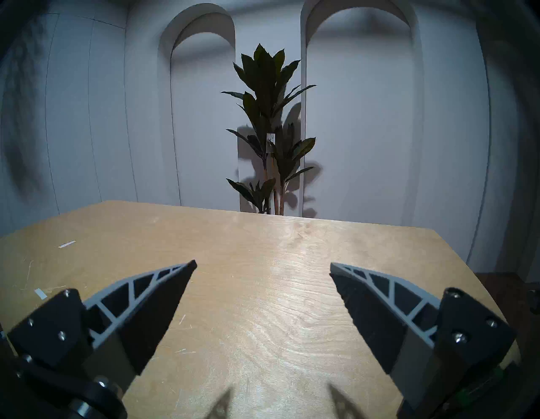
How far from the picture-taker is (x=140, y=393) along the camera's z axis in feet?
0.467

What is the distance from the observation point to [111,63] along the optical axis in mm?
1565

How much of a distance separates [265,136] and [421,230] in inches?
41.18

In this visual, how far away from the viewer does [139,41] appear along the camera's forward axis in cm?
159.3

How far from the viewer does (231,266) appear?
1.145 ft

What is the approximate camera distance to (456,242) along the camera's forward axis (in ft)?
4.040

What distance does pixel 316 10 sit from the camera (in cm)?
129.9

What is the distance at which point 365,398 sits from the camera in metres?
0.140

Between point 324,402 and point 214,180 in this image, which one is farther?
point 214,180

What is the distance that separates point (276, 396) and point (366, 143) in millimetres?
1638

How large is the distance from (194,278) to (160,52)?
2.181 metres

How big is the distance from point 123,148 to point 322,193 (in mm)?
1938

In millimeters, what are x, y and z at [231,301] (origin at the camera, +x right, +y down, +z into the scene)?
(-44, 125, 268)

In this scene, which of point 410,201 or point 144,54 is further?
point 144,54

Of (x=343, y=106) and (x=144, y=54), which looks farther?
(x=144, y=54)

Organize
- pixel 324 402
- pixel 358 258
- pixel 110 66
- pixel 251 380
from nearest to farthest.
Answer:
1. pixel 324 402
2. pixel 251 380
3. pixel 358 258
4. pixel 110 66

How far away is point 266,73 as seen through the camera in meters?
1.102

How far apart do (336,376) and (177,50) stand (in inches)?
96.50

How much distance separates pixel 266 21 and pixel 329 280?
1.730 m

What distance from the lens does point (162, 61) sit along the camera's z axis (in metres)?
1.684

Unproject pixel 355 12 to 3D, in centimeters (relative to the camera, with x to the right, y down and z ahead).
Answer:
(66.8, -143.9, 121.5)

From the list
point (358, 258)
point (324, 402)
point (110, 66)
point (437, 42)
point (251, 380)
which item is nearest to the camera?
point (324, 402)

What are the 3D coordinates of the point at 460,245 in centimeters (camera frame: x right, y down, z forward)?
(138.4, 26.5, 122.7)
